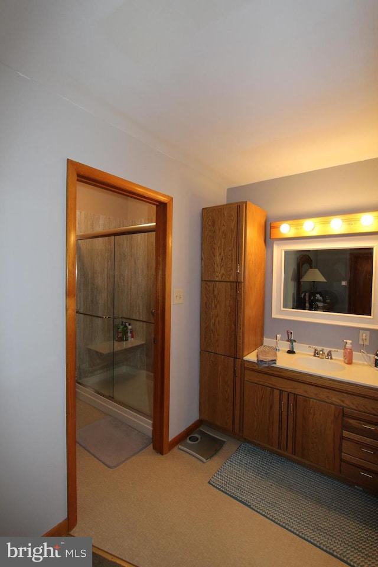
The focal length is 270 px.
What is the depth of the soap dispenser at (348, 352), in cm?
226.6
